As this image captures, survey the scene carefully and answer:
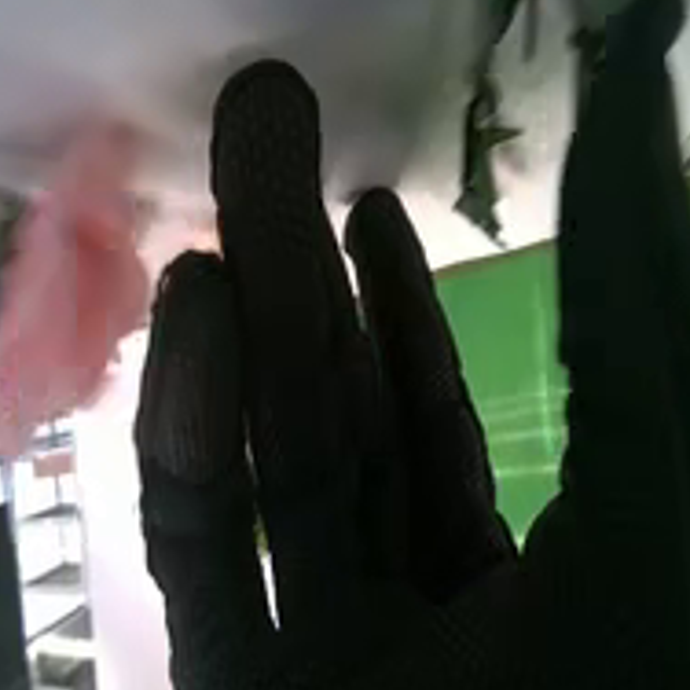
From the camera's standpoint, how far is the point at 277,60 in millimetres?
83

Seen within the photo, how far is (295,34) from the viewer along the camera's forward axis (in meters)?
0.081

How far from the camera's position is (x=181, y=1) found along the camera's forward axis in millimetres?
74

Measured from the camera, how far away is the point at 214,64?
86 mm

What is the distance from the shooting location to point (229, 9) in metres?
0.076

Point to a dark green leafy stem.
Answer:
(482, 148)
